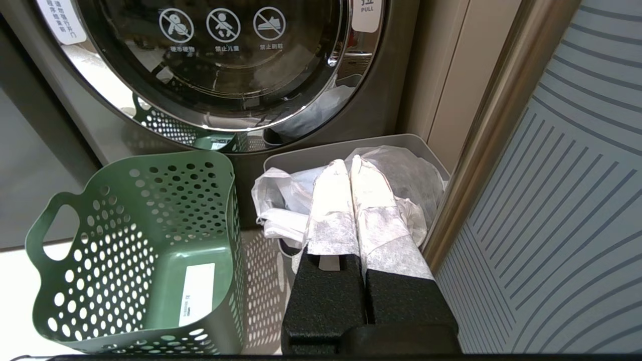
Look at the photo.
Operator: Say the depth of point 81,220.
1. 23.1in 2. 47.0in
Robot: 1
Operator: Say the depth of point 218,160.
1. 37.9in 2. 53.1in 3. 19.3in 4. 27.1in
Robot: 4
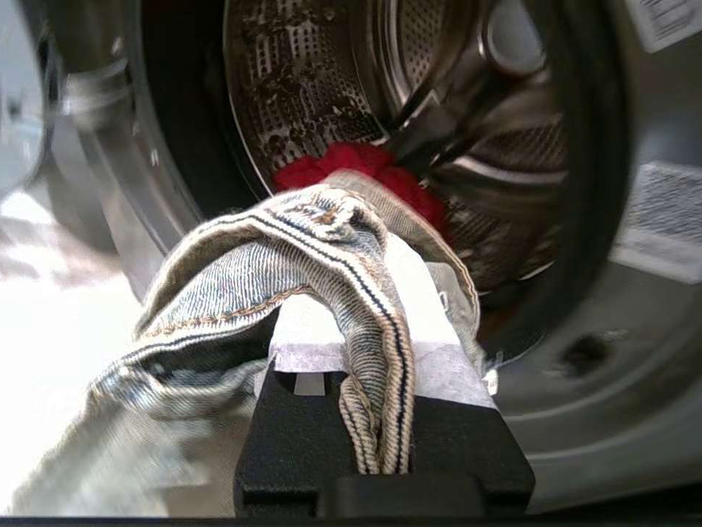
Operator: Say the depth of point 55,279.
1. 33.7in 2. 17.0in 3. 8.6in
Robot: 1
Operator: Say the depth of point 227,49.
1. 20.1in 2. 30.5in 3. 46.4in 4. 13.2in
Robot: 1
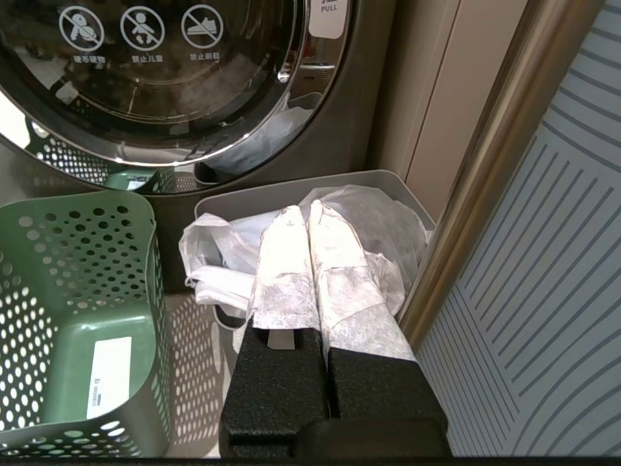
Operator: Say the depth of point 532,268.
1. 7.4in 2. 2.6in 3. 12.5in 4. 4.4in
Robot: 3
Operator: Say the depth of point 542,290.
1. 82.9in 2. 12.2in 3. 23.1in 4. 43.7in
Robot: 2
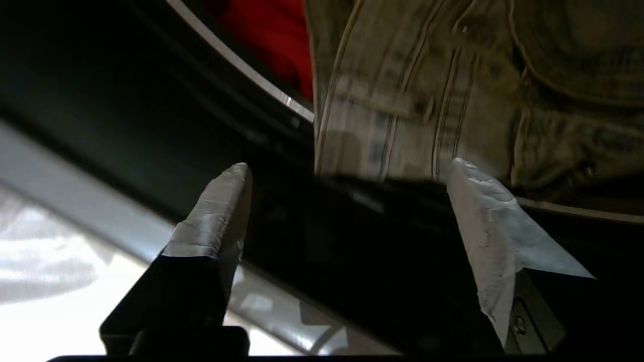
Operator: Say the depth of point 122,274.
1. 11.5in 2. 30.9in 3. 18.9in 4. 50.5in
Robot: 3
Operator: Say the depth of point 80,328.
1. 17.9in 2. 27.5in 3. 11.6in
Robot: 1
